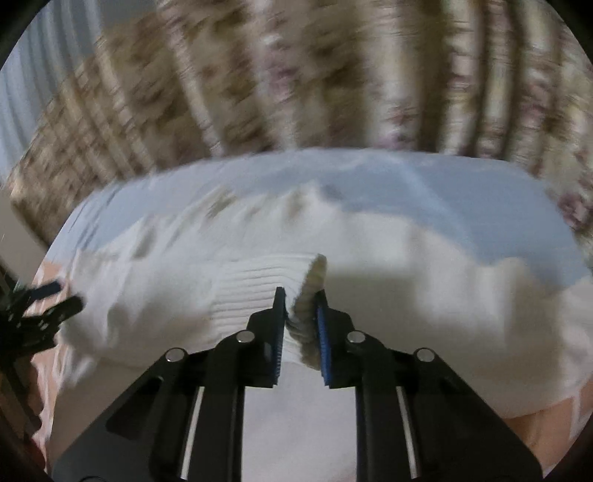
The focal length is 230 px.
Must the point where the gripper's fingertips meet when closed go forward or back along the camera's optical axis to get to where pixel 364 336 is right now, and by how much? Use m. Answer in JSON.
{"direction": "back", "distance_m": 0.053}

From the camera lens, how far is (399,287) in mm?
156

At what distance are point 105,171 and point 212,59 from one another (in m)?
0.551

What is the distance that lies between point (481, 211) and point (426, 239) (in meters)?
0.099

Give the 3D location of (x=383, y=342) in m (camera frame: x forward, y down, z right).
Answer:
(0.134, 0.071, 0.058)

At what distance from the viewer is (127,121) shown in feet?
1.375

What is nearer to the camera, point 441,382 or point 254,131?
point 441,382

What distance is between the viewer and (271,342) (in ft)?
0.247

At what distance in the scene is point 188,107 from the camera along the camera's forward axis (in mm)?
519

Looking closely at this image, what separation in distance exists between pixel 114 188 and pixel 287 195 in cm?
42.5

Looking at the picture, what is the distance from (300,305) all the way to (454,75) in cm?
46.2

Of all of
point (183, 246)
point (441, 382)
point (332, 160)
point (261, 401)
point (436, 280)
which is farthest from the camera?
point (332, 160)

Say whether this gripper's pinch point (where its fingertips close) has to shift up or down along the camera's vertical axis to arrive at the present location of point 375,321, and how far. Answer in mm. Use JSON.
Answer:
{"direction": "down", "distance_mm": 22}

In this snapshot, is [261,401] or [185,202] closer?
[261,401]

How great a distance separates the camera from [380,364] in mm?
61

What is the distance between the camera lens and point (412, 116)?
342 millimetres

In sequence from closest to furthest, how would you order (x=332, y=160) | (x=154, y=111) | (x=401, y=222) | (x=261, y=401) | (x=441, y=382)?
1. (x=441, y=382)
2. (x=261, y=401)
3. (x=401, y=222)
4. (x=332, y=160)
5. (x=154, y=111)

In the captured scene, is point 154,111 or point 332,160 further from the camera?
point 154,111

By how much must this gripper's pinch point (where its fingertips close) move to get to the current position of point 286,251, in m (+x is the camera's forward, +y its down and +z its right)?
(0.068, -0.025, -0.010)

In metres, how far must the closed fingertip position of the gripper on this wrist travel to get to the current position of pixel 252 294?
0.026

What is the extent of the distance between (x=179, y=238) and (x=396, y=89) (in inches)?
16.18

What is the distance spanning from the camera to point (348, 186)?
252 millimetres

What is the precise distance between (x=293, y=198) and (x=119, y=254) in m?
0.239

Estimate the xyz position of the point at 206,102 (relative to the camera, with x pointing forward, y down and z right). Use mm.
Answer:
(440, -315, -212)

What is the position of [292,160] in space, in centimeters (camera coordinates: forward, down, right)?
(30.7, -10.6, -0.6)

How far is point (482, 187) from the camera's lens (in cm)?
21.2

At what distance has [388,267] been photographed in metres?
0.167
